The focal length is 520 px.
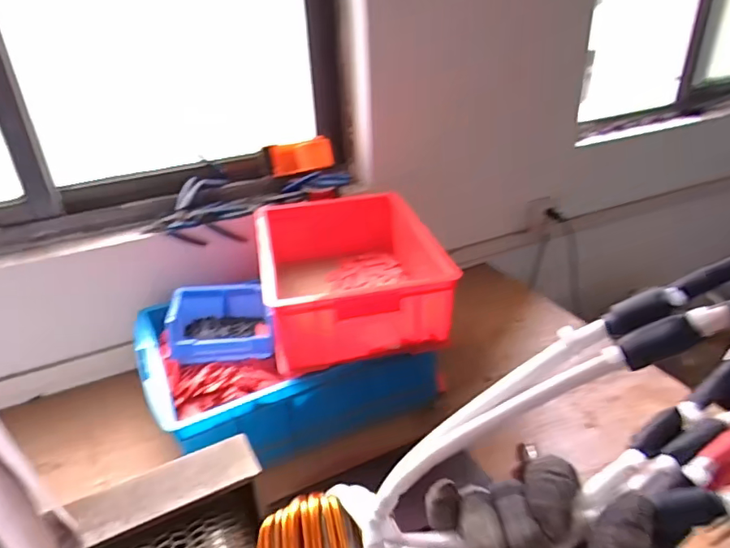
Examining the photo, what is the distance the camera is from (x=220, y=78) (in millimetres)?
1147

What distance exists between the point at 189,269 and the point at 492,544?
98.8 centimetres

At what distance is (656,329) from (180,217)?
1.001 m

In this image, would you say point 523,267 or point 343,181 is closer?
point 343,181

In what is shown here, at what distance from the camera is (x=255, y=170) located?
3.862 ft

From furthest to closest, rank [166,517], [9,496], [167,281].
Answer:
[167,281]
[166,517]
[9,496]

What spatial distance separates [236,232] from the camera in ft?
3.624

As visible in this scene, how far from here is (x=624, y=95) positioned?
180.6cm

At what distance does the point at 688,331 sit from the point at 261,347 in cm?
76.6

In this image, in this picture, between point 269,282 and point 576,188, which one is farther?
point 576,188

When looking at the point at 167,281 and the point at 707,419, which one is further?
the point at 167,281

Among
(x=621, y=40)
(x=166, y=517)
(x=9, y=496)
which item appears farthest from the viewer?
(x=621, y=40)

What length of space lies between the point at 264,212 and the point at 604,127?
108.0 centimetres

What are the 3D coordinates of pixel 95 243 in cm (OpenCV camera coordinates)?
(-54.0, -6.0, 103.0)

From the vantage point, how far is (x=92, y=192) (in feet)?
3.543

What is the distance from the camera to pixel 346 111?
3.895ft

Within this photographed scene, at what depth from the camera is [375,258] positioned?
3.843 ft

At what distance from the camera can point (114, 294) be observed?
3.468 ft

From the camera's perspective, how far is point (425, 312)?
84.2cm

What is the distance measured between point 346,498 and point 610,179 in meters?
1.708

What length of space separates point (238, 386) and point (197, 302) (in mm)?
231

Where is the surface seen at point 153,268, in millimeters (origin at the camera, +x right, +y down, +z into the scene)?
(-440, -12, 1069)

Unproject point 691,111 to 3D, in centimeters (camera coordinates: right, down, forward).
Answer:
(97.0, -48.2, 156.9)
